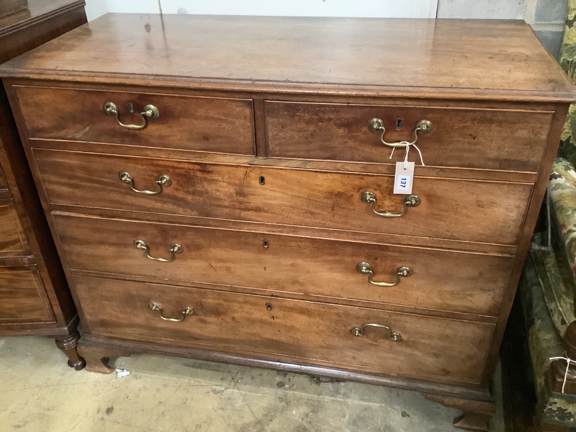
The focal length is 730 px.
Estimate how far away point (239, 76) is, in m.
1.393
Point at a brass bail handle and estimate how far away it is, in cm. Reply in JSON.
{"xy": [417, 130], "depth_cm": 135.4}
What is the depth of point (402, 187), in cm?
142.0
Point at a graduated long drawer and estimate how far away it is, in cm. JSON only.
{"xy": [286, 197], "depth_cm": 149.1}
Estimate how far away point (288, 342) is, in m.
1.723
